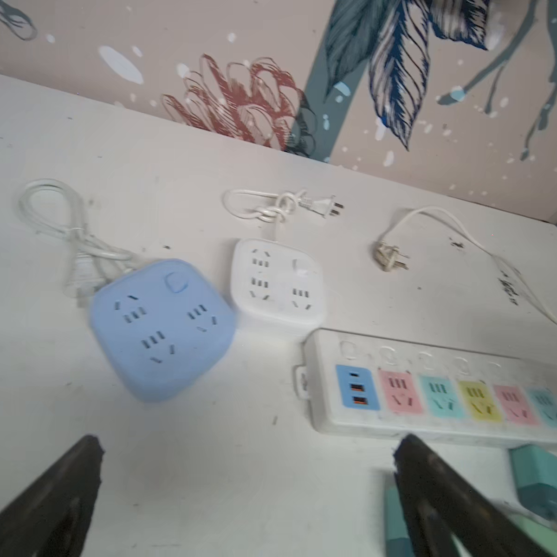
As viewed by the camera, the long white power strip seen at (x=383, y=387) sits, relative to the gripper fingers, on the right.
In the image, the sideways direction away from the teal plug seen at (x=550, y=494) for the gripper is left.
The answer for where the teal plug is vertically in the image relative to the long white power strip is down.
